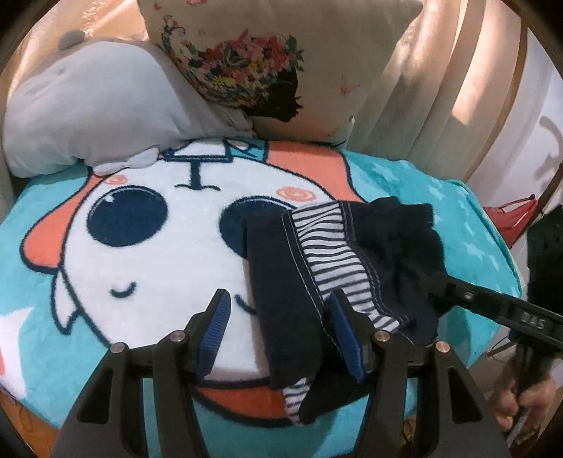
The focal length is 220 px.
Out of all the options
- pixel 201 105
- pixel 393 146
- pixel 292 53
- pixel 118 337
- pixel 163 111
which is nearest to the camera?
pixel 118 337

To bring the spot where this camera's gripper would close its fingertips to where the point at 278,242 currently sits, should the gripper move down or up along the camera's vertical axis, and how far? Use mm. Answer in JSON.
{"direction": "up", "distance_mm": 30}

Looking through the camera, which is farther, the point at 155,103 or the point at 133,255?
the point at 155,103

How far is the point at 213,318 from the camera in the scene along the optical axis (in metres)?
0.09

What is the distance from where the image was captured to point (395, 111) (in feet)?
1.14

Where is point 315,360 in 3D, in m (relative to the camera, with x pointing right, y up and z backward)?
(0.019, -0.069, -0.106)

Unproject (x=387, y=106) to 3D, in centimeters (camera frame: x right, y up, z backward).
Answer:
(21.4, 25.9, -33.9)

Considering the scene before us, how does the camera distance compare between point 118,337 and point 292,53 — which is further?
point 292,53

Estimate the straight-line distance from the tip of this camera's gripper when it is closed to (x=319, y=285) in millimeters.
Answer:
26

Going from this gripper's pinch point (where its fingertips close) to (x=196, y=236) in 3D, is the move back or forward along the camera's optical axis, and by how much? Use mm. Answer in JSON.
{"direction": "forward", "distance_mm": 59}

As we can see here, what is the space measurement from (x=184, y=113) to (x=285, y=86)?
0.14 metres

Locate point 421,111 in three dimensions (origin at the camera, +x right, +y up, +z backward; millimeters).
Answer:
(302, 266, -336)

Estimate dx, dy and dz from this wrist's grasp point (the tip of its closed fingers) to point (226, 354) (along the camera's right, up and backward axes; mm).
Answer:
(-38, -48, -2)

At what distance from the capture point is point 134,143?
217 mm

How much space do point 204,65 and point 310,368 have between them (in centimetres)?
32.2

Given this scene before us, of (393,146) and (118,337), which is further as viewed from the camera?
(393,146)

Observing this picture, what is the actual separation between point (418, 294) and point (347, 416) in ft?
0.35

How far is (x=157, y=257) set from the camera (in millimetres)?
166

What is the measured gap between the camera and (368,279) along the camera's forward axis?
0.440ft

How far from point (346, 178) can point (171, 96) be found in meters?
0.27

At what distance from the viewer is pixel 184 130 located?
0.849 feet

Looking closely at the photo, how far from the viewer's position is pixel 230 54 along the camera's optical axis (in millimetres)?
184

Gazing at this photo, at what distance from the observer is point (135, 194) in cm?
20.5

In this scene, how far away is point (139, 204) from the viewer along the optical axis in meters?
0.20

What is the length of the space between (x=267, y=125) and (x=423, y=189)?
0.34 m

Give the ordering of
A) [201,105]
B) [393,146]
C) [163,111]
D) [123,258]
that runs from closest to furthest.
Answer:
[123,258], [163,111], [201,105], [393,146]

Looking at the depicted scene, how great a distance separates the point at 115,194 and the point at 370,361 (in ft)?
0.92
